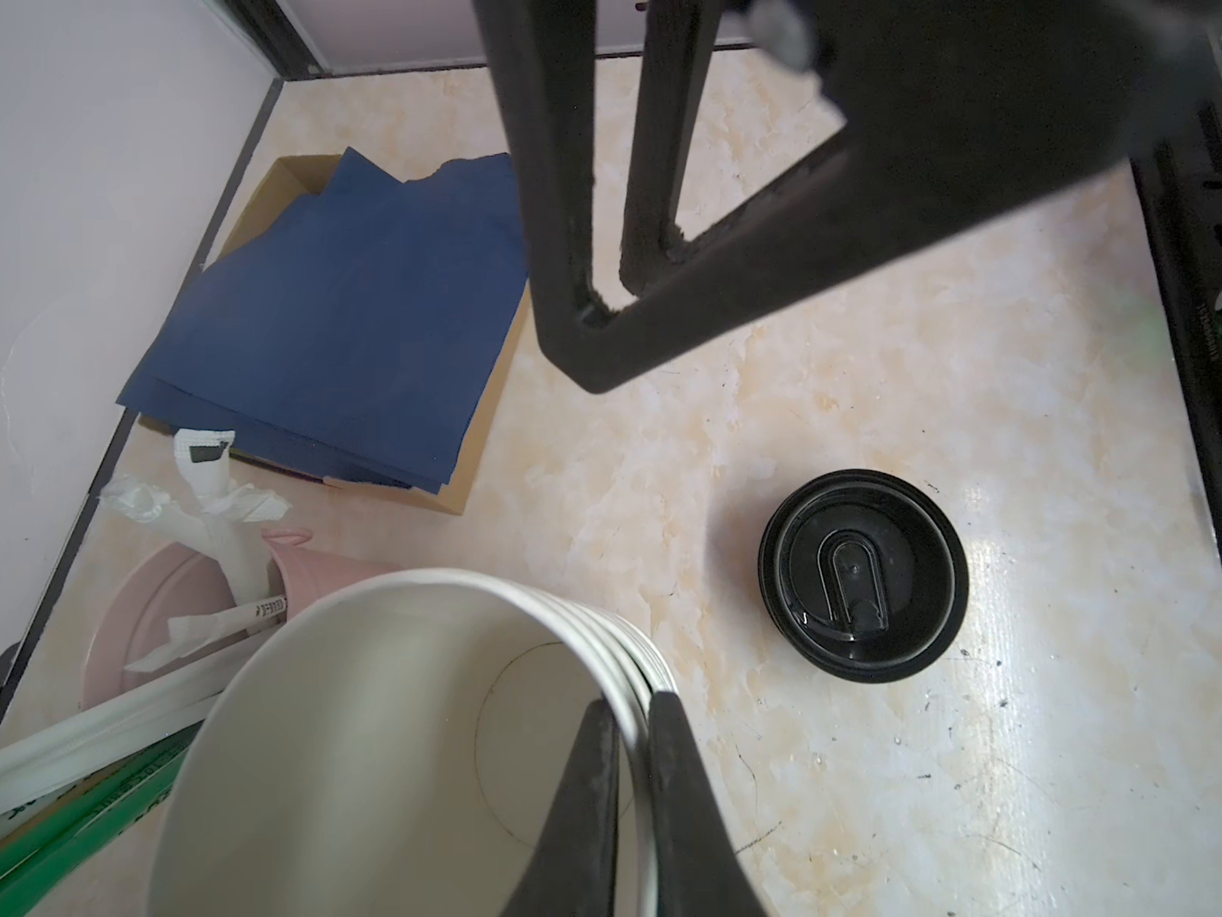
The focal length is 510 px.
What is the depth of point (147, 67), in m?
0.452
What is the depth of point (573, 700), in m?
0.148
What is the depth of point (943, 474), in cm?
29.6
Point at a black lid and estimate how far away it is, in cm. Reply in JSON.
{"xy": [861, 562], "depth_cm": 25.7}
